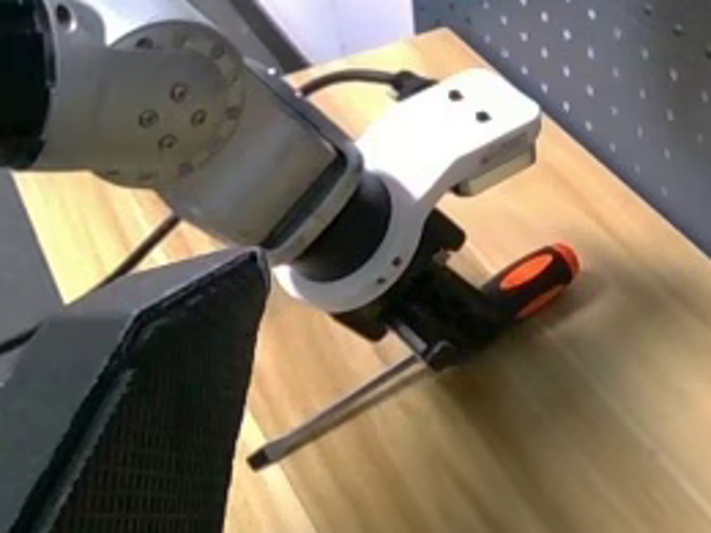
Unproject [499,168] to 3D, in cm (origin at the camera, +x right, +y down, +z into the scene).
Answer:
(6.4, -4.4, 47.3)

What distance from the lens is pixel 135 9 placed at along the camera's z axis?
33.7 cm

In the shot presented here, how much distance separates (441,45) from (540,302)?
26.8 cm

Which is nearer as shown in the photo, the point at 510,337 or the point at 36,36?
the point at 36,36

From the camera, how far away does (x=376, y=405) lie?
504 mm

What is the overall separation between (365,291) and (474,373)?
0.309 feet

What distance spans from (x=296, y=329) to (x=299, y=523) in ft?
0.369

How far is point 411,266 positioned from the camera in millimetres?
460

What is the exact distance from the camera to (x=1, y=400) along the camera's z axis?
0.249 feet

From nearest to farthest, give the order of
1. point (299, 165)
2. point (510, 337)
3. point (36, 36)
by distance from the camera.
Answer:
point (36, 36)
point (299, 165)
point (510, 337)

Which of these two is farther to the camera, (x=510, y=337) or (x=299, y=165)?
(x=510, y=337)

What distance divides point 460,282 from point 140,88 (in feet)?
0.673

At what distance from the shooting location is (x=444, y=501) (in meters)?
0.460

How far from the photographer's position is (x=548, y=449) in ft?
1.543

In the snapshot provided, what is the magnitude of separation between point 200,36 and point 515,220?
0.899ft

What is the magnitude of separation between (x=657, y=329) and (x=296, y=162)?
0.702 ft

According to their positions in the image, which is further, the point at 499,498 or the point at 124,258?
the point at 124,258

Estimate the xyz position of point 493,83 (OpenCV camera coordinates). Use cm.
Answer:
(6.2, -8.2, 47.8)

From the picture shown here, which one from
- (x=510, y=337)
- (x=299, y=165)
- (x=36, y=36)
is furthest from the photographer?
(x=510, y=337)

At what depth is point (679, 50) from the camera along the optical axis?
53.3 cm

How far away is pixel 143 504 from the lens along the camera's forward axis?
78 millimetres

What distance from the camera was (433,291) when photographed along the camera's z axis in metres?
0.490

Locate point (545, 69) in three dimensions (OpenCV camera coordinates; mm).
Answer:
(121, -125, 670)
